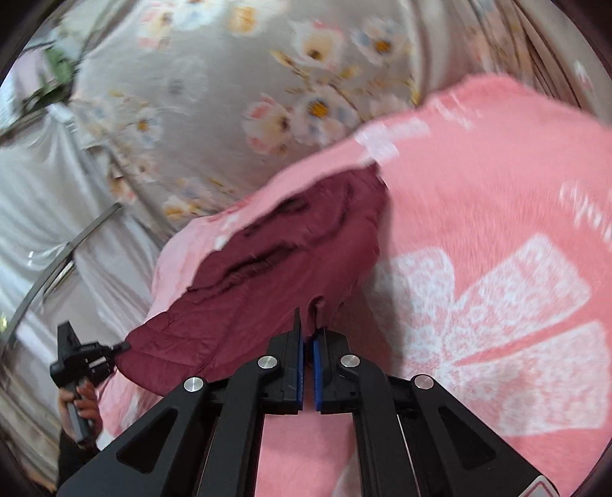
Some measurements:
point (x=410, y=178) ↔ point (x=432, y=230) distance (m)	0.16
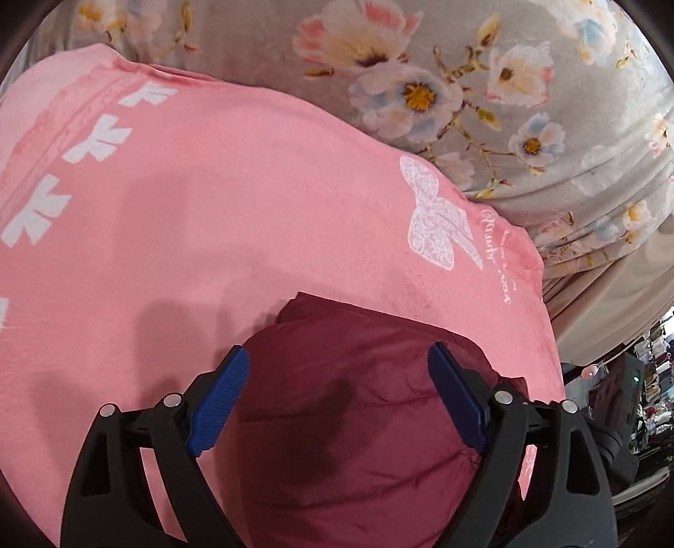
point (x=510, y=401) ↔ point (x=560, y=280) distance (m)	1.00
